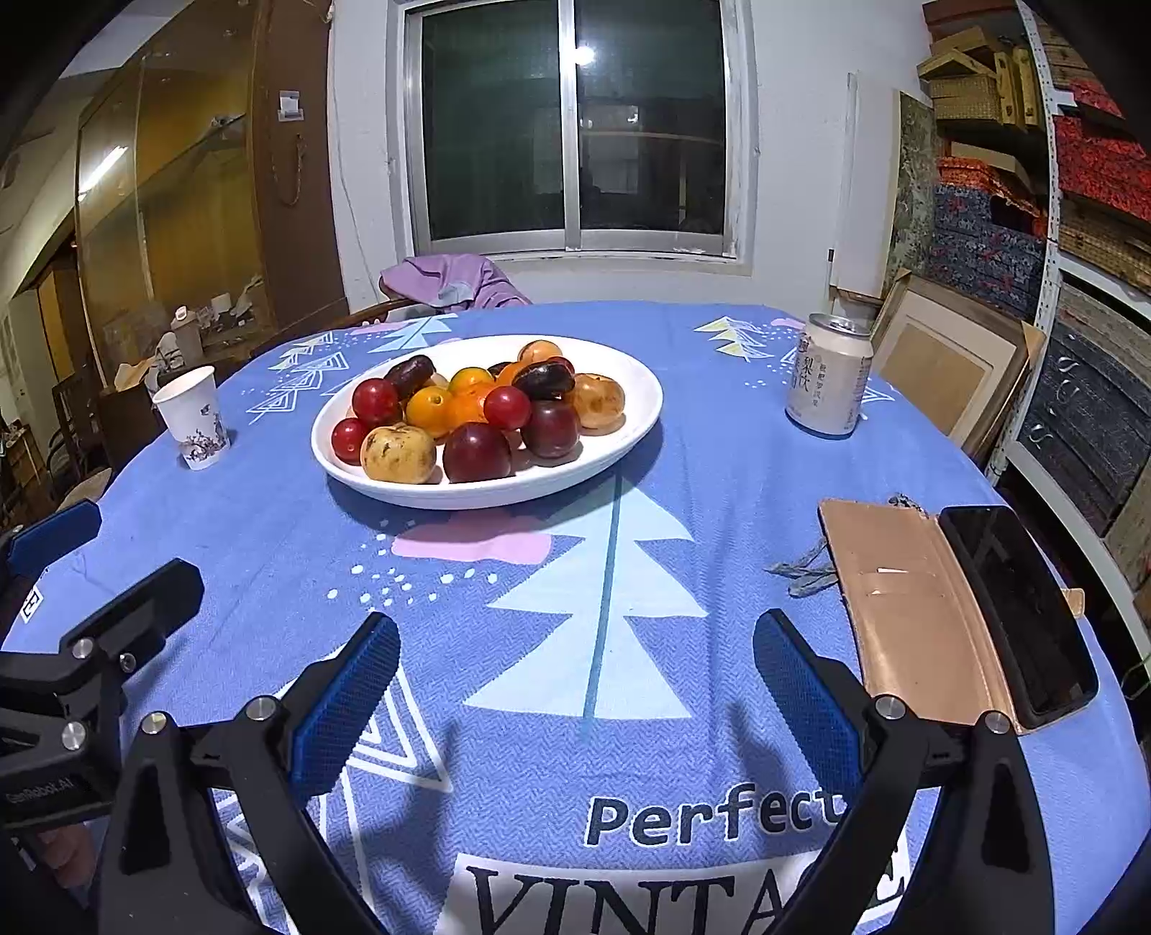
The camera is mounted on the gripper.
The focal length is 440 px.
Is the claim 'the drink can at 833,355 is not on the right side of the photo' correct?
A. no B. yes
A.
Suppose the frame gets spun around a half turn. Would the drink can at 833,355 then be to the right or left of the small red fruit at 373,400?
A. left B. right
A.
